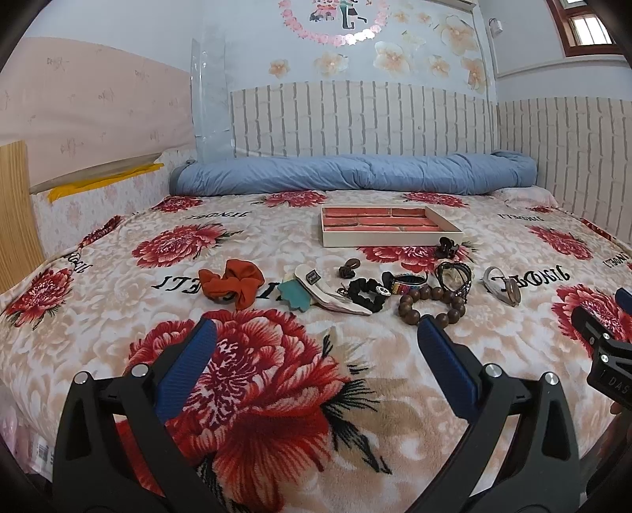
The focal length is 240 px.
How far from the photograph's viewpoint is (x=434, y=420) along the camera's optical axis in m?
0.155

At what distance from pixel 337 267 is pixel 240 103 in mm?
1396

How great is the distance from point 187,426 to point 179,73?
1.629m

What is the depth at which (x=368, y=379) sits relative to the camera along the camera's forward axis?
216 mm

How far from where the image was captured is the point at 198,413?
0.168 m

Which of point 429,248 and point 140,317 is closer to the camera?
point 140,317

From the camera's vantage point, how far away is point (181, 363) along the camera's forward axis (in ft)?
0.250

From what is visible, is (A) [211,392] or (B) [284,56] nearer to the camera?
(A) [211,392]

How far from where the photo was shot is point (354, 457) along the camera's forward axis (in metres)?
0.135

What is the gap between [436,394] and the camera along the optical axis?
18.1 centimetres

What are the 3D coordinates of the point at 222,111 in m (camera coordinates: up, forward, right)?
(0.901, 1.307, -0.598)

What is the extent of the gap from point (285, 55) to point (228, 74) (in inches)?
15.44

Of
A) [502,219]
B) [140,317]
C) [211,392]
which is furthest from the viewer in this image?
[502,219]

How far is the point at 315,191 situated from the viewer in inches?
41.81

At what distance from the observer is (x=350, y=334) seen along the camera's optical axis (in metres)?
0.278

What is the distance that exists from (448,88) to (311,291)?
1664 mm

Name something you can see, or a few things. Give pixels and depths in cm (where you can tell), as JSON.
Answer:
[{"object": "wooden bead bracelet", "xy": [430, 306]}, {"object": "watch", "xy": [502, 284]}, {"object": "black scrunchie", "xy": [365, 294], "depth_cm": 36.5}, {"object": "orange scrunchie", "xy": [233, 282], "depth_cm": 32.7}, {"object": "wooden board", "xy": [15, 213]}, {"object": "rolled blue duvet", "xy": [355, 177], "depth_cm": 105.3}]

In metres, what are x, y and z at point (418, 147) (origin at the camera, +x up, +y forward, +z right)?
(0.665, 1.371, 0.659)
